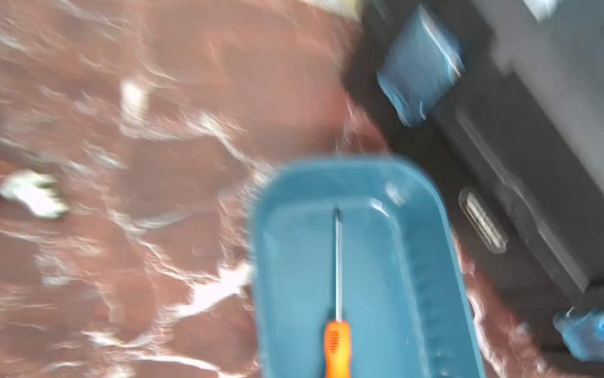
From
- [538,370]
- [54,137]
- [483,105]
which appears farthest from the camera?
[538,370]

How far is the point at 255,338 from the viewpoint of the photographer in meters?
0.295

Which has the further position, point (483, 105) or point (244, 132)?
point (244, 132)

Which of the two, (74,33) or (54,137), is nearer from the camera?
(54,137)

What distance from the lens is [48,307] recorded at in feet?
0.909

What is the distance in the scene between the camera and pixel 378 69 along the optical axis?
0.330 m

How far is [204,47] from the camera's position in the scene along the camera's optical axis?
37.8cm

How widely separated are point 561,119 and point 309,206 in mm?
211

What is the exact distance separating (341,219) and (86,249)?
200 mm

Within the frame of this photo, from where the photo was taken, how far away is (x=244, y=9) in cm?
40.5

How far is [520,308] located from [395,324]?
14.4 cm

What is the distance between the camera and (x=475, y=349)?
0.897 ft

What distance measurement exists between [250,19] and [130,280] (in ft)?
0.864

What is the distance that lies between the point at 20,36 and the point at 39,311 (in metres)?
0.206

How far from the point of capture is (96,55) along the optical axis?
1.148 ft

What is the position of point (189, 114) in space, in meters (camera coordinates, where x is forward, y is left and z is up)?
(0.350, 0.096, 0.060)

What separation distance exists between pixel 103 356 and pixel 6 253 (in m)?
0.093

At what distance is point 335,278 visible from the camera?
1.056ft

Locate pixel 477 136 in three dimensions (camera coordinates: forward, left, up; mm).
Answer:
(282, -145, 40)

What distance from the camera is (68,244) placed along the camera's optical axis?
0.963 ft

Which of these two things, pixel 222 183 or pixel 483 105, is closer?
pixel 483 105

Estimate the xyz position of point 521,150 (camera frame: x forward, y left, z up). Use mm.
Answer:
(262, -172, 28)

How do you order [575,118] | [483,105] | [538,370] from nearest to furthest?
[575,118] → [483,105] → [538,370]
